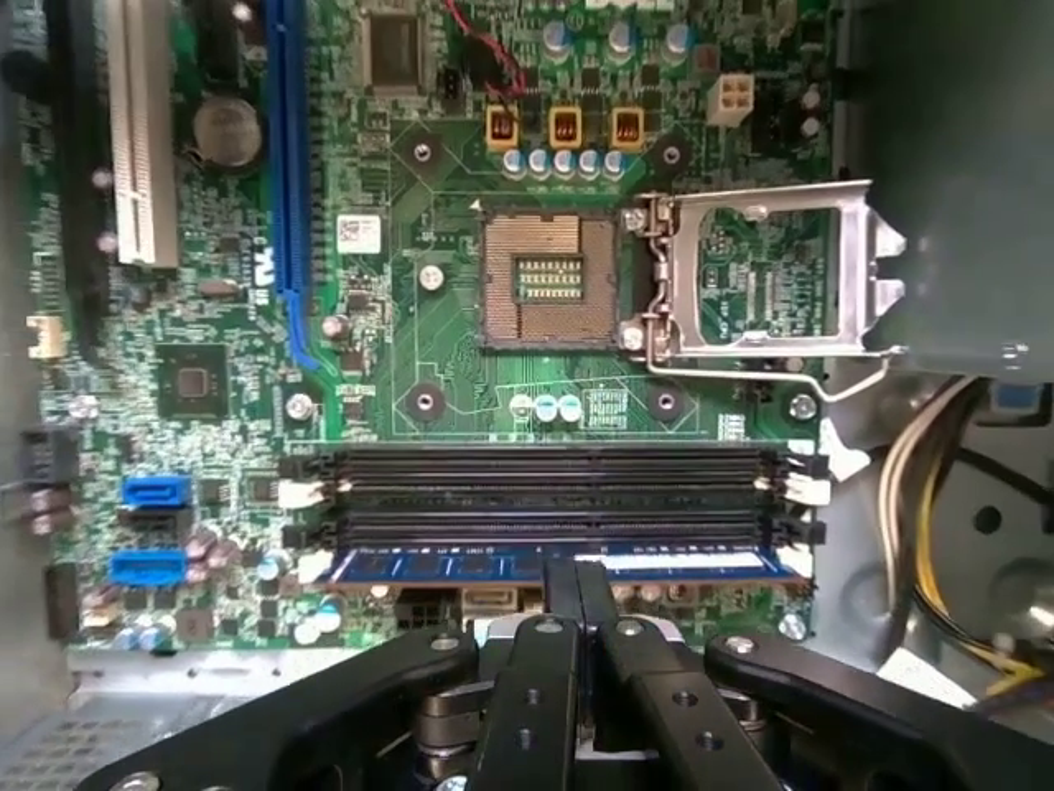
the open processor socket at 547,277 to the motherboard at 412,355 straight line - 1.9 in
the open processor socket at 547,277 aperture needed - 1.6 in
the ram at 429,566 camera depth - 7.6 in
